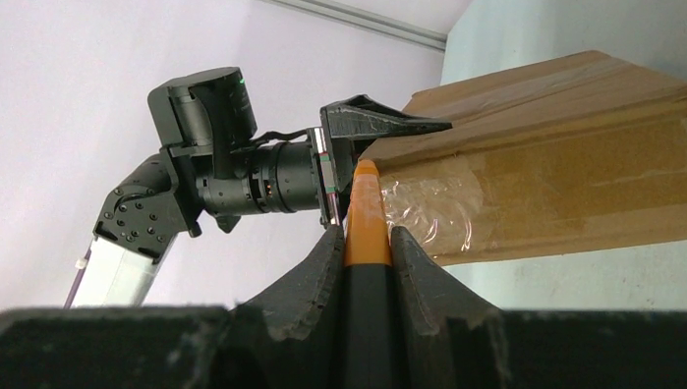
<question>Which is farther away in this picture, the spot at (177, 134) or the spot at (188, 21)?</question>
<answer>spot at (188, 21)</answer>
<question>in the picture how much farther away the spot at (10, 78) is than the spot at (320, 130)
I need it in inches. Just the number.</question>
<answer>22.2</answer>
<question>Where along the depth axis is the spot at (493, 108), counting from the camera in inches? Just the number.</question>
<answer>10.2</answer>
